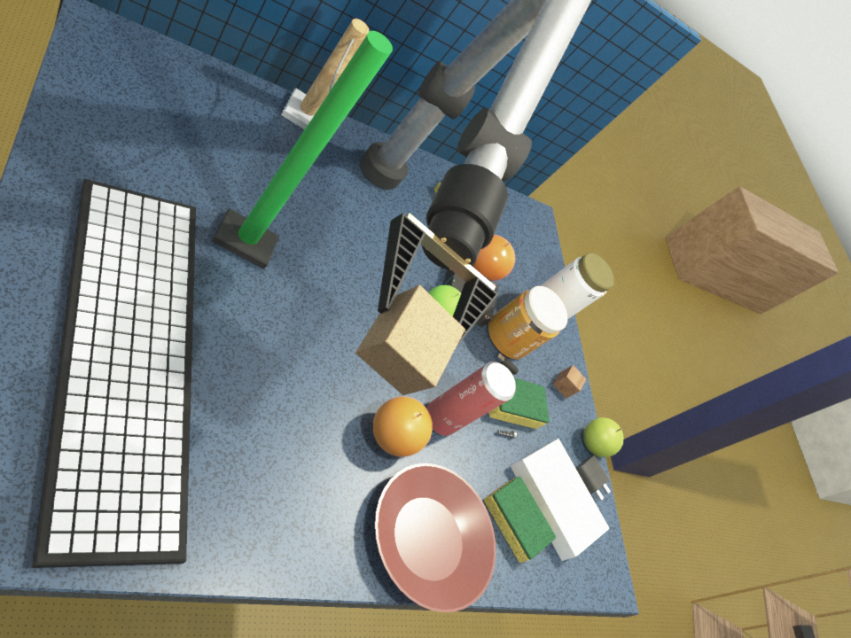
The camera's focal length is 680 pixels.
what is distance of the spot at (588,163) to the camera
(Unit: m) Tell me briefly. Answer: Around 3.502 metres.
How far is the cube at (569,381) from me, looking through this camera in m? Tell me briefly. Answer: About 1.094 metres.
Estimate the distance from the camera to the jar at (581,283). (Unit: m) Tell me briefly. Answer: Its depth is about 1.073 metres.
Distance of the box at (411,342) from the lens in m? Tell me briefly. Answer: 0.591 metres or so.
Is the sponge at (524,406) more in the foreground than the spot at (814,252)? Answer: yes
Guess how far the spot at (212,42) is from the lens. (Unit: m) Tell me briefly. Answer: Looks like 1.109 metres.
What depth does the camera see the spot at (87,634) at in m? Tell me briefly. Answer: Roughly 1.335 metres.
The spot at (708,216): less than 8 metres from camera? Answer: yes
